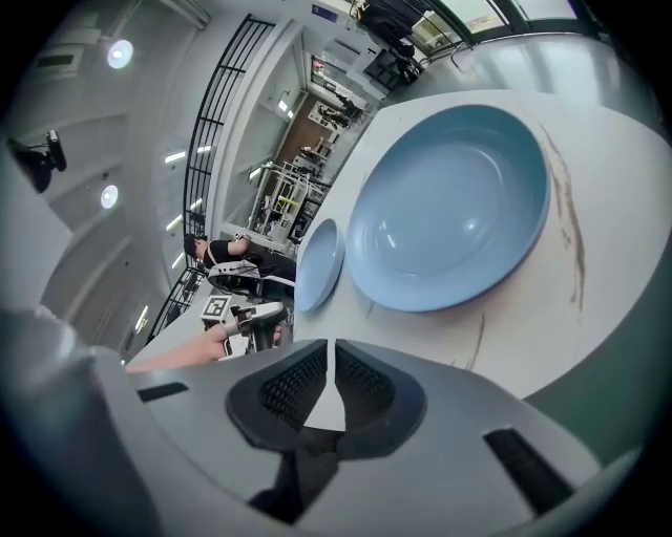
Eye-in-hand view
Q: How do the spot at pixel (335, 396) and the spot at pixel (326, 267) compare, which is closer to the camera?
A: The nearer one is the spot at pixel (335, 396).
Q: Depth-wise, the spot at pixel (407, 326) or the spot at pixel (400, 187): which comes first?
A: The closer one is the spot at pixel (407, 326).
Q: What's the depth to the spot at pixel (445, 191)? (in inches)
A: The depth is 6.3 inches.
Q: Depth-wise, which is further back, the spot at pixel (477, 239) or the spot at pixel (380, 180)?
A: That would be the spot at pixel (380, 180).
Q: Quick check: how far is the spot at pixel (445, 191) from the spot at pixel (400, 187)? (in inches)
A: It comes to 3.1 inches.
